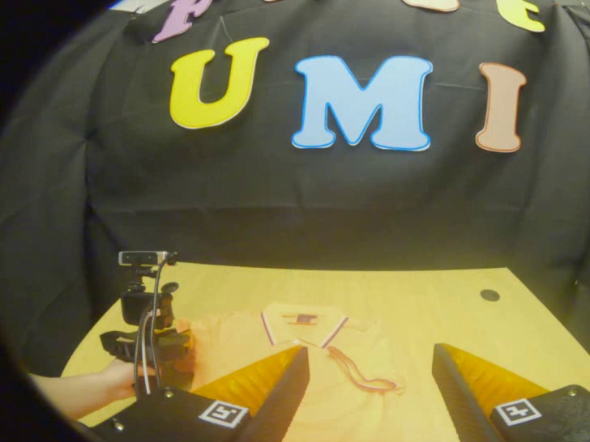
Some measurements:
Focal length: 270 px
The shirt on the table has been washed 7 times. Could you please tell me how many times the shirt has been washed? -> The shirt has been washed 7 times.
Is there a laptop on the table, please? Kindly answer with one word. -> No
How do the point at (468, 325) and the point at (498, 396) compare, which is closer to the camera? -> Should be the point at (498, 396).
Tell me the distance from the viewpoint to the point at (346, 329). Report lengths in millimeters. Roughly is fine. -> 448 mm.
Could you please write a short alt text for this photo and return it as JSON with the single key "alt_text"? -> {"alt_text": "Gripper jaws in front of a table with a collared shirt laid on it, with colorful letters on a black backdrop"}
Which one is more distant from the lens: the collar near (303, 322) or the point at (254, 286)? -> The point at (254, 286) is farther.
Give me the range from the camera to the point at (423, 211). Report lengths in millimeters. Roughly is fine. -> It's roughly 609 mm from the lens.
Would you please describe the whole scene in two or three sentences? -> A yellowish table stands in front of a black cloth backdrop decorated with large colorful letters, including a yellow U, a blue M and a brownish I. An orange-looking collared shirt lies on the table, and a hand at the left holds a black device with cables and a camera-like part on top. Two dark gripper jaws with yellowish inner surfaces and square black-and-white markers reach in from the bottom.
